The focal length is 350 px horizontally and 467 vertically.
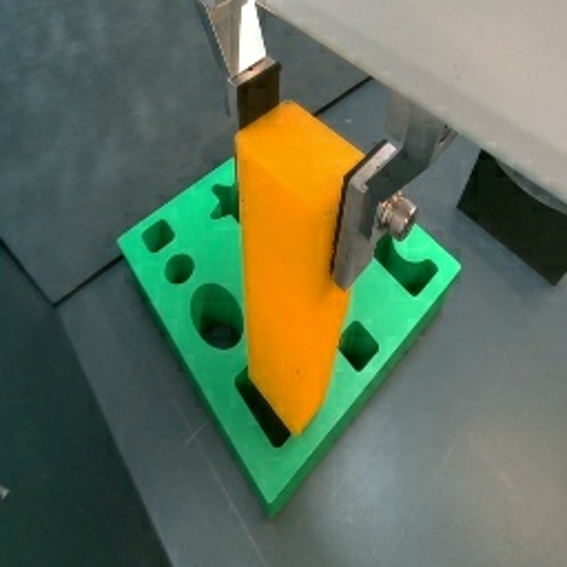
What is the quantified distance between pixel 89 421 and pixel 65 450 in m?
0.048

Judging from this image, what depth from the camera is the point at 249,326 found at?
20.2 centimetres

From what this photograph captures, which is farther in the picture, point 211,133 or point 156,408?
point 211,133

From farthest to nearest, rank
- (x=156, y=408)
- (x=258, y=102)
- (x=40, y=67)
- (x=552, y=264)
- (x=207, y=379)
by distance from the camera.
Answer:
1. (x=552, y=264)
2. (x=40, y=67)
3. (x=156, y=408)
4. (x=207, y=379)
5. (x=258, y=102)

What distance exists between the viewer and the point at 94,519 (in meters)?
0.216

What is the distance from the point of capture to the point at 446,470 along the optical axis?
28.2 centimetres

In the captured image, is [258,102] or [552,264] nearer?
[258,102]

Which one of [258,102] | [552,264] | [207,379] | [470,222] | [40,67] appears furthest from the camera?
[470,222]

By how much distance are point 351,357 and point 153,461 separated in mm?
184

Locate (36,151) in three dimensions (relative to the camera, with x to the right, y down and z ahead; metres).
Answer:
(-0.235, -0.099, 0.335)

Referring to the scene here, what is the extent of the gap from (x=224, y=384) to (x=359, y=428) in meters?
0.122

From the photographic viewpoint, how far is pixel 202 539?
0.857ft

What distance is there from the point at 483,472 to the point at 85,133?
441mm

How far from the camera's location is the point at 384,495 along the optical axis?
10.80 inches

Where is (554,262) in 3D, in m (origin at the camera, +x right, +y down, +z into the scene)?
(0.288, -0.018, 0.356)

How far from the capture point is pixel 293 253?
5.42 inches

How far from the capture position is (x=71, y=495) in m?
0.213

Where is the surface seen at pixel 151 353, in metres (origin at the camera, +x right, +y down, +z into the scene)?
(-0.120, 0.048, 0.332)

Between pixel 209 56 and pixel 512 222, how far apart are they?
372mm

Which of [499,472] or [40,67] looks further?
[40,67]

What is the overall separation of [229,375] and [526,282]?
32.4 centimetres

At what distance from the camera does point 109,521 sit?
0.747 feet

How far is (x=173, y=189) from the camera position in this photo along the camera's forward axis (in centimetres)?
40.6
